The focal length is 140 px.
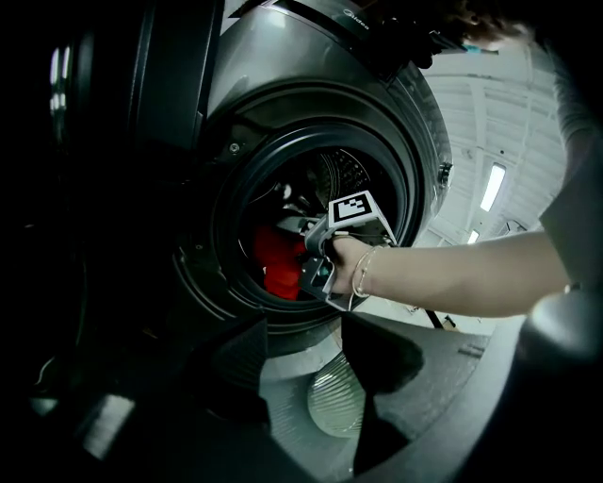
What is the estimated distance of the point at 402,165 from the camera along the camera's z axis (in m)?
0.194

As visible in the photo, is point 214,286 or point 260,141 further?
point 214,286

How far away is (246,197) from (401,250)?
195 millimetres

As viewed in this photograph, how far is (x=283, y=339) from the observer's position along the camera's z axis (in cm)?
36.5

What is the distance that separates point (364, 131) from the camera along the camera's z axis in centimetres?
15.8

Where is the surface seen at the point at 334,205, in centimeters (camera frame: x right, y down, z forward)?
(4.7, -5.8, 20.6)

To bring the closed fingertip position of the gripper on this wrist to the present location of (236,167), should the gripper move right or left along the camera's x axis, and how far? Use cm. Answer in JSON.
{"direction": "left", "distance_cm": 8.5}

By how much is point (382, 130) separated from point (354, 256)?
18.7cm

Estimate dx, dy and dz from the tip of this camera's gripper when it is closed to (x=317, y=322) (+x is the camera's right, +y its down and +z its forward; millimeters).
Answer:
(33, 177, 272)

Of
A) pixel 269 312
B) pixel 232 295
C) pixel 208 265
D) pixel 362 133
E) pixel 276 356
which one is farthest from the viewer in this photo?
pixel 276 356

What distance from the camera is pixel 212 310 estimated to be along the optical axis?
0.740 ft

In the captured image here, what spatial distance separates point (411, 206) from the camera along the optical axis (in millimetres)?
250

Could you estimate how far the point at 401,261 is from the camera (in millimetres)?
132

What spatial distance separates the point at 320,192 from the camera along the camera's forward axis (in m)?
0.632

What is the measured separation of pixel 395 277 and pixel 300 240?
5.83 inches

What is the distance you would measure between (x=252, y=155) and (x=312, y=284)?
171 millimetres

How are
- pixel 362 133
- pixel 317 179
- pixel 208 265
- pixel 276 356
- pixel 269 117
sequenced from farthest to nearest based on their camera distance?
pixel 317 179
pixel 276 356
pixel 208 265
pixel 362 133
pixel 269 117

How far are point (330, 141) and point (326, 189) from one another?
1.613 feet

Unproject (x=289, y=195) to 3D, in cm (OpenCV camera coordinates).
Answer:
(-5.9, -21.2, 60.9)

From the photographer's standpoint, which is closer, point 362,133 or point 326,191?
point 362,133

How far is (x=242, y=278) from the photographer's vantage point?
0.754 ft

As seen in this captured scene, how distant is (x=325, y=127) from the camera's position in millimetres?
147

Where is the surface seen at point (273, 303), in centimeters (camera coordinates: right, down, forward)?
(-6.3, 12.9, 28.9)

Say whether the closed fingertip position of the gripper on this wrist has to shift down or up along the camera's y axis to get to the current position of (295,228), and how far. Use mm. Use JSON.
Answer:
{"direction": "up", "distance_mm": 77}

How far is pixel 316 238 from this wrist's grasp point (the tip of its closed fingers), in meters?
0.096

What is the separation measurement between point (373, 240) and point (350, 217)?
0.157 ft

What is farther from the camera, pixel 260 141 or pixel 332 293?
pixel 332 293
